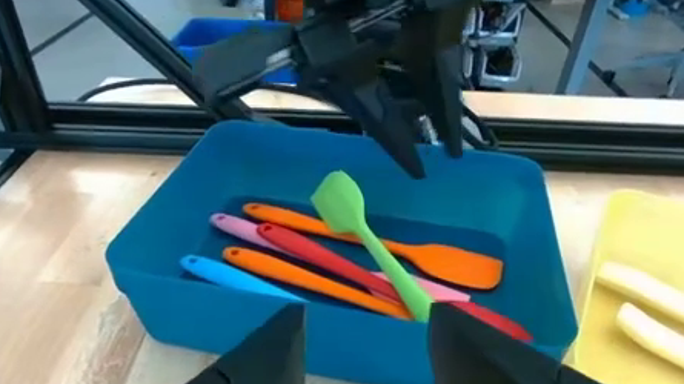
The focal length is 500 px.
Going 20 in along the direction the fingers point: short of the green spatula at column 394, row 274 still? Reply YES or NO.
NO
From the fingertips, how far forward (along the gripper axis) is the blue bin at column 192, row 291 (inches)?
5.6 in
Tell me which way, left or right, the TCP should go for the blue bin at column 192, row 291.
left
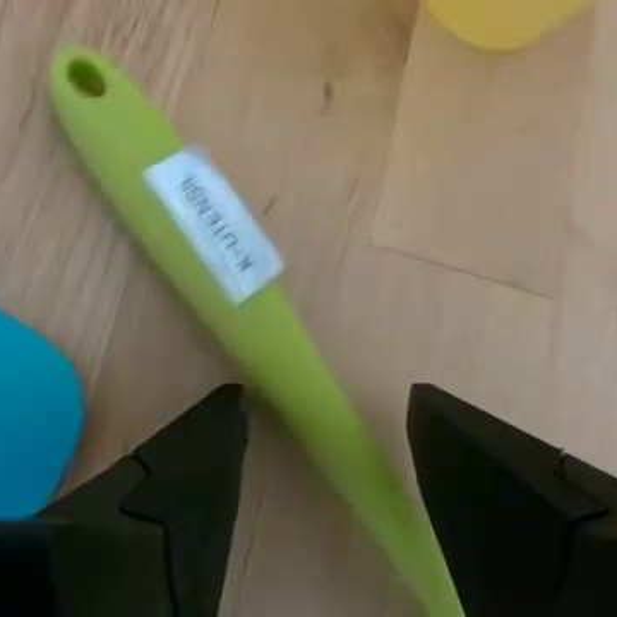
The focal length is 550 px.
Tell me which way, left or right, the TCP should go for the green utensil at column 232, row 290.
left
